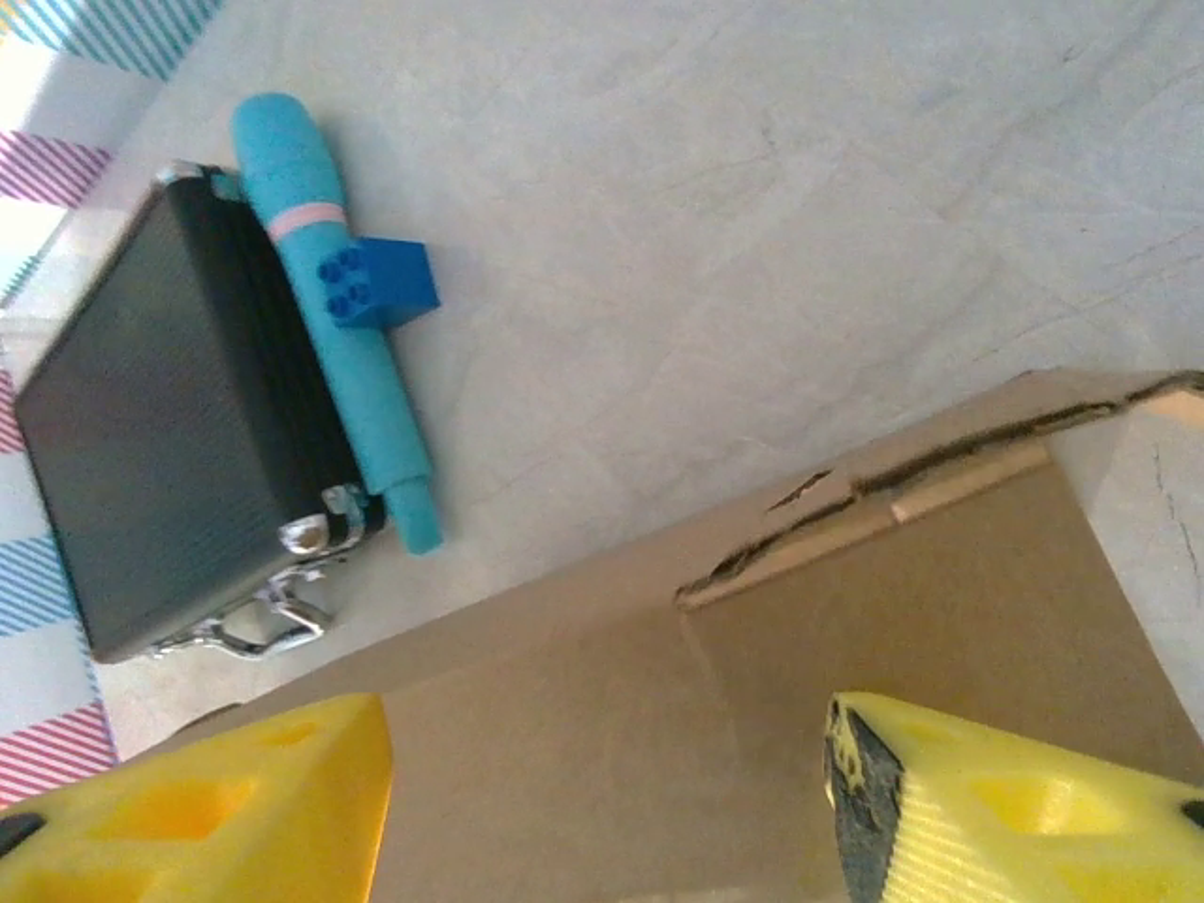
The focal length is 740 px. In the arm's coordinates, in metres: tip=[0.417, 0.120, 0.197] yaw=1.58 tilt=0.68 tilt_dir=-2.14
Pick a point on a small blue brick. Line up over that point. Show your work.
Small blue brick: at (380, 283)
Going straight down, the gripper lands at: (915, 509)
Error right in the picture ≈ -0.219 m
Error up in the picture ≈ 0.087 m
Picture right, in the arm's axes = (cos(yaw), sin(yaw)) = (cos(1.58), sin(1.58)) = (-0.009, 1.000)
Picture up, in the arm's axes = (-sin(yaw), cos(yaw)) = (-1.000, -0.009)
Move = error right × picture right + error up × picture up = -0.219 × (-0.009, 1.000) + 0.087 × (-1.000, -0.009) = (-0.085, -0.220) m
Target = tip + move = (0.417, 0.120) + (-0.085, -0.220) = (0.332, -0.100) m
Distance to move = √((-0.085)² + (-0.220)²) = 0.236 m
Lined up to begin with (within 0.02 m)? 0.236 ≥ 0.02, so no
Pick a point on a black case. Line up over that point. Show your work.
Black case: at (170, 433)
Going straight down, the gripper lands at: (915, 509)
Error right in the picture ≈ -0.357 m
Error up in the picture ≈ 0.018 m
Picture right, in the arm's axes = (cos(yaw), sin(yaw)) = (cos(1.58), sin(1.58)) = (-0.009, 1.000)
Picture up, in the arm's axes = (-sin(yaw), cos(yaw)) = (-1.000, -0.009)
Move = error right × picture right + error up × picture up = -0.357 × (-0.009, 1.000) + 0.018 × (-1.000, -0.009) = (-0.015, -0.357) m
Target = tip + move = (0.417, 0.120) + (-0.015, -0.357) = (0.402, -0.237) m
Distance to move = √((-0.015)² + (-0.357)²) = 0.357 m
Lined up to begin with (within 0.02 m)? 0.357 ≥ 0.02, so no
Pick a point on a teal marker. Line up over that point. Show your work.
Teal marker: at (371, 399)
Going straight down, the gripper lands at: (915, 509)
Error right in the picture ≈ -0.238 m
Error up in the picture ≈ 0.035 m
Picture right, in the arm's axes = (cos(yaw), sin(yaw)) = (cos(1.58), sin(1.58)) = (-0.009, 1.000)
Picture up, in the arm's axes = (-sin(yaw), cos(yaw)) = (-1.000, -0.009)
Move = error right × picture right + error up × picture up = -0.238 × (-0.009, 1.000) + 0.035 × (-1.000, -0.009) = (-0.033, -0.238) m
Target = tip + move = (0.417, 0.120) + (-0.033, -0.238) = (0.384, -0.118) m
Distance to move = √((-0.033)² + (-0.238)²) = 0.240 m
Lined up to begin with (within 0.02 m)? 0.240 ≥ 0.02, so no
